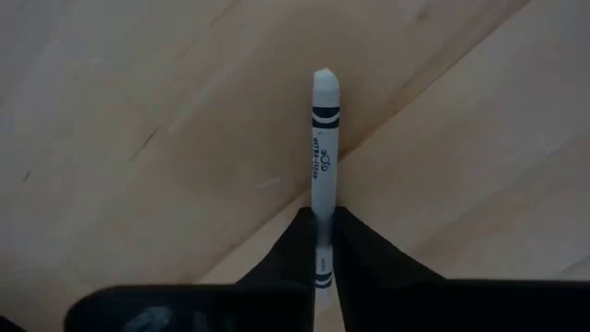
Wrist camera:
Input: Judging from the image, how far is pixel (x=385, y=118) from the white crayon at (x=322, y=148)? A rough figure will do. Say it as you would aloud.
Output: two centimetres
Input: Say the depth of the white crayon at (x=322, y=148). A rough figure will do. Say it as you would aloud.
Output: nine centimetres
Input: What depth would a depth sensor at the camera report for pixel (x=389, y=17)? A rough figure will do. Say it as you would aloud.
Output: eight centimetres
Input: Find the depth of pixel (x=565, y=25). A rough figure will do. Say it as you would aloud.
Output: eight centimetres
